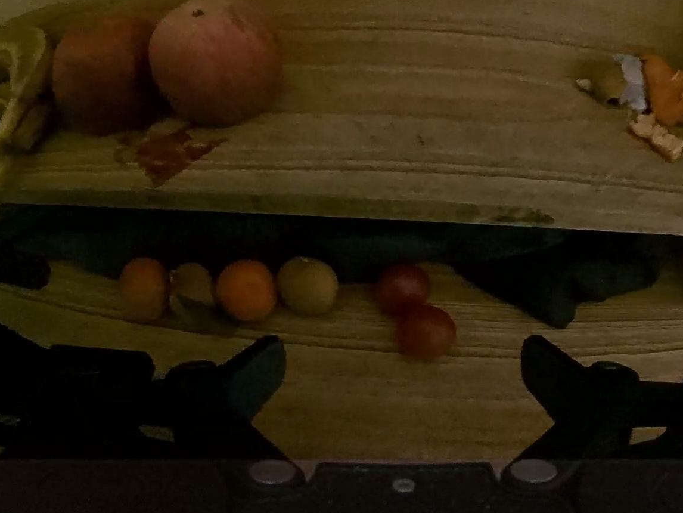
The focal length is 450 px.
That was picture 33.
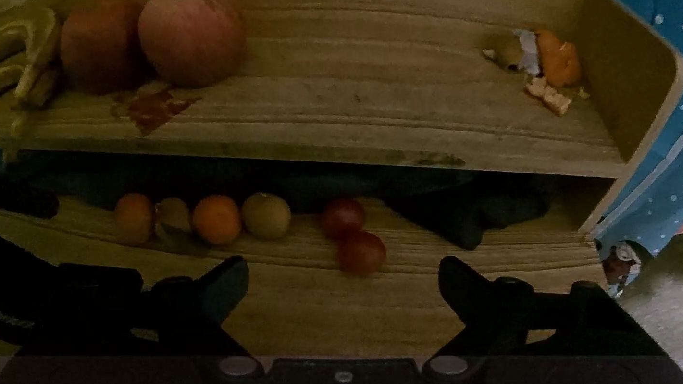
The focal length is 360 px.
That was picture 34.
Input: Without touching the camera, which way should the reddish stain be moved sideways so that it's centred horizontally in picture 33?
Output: right
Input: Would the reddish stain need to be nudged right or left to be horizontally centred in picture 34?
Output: right
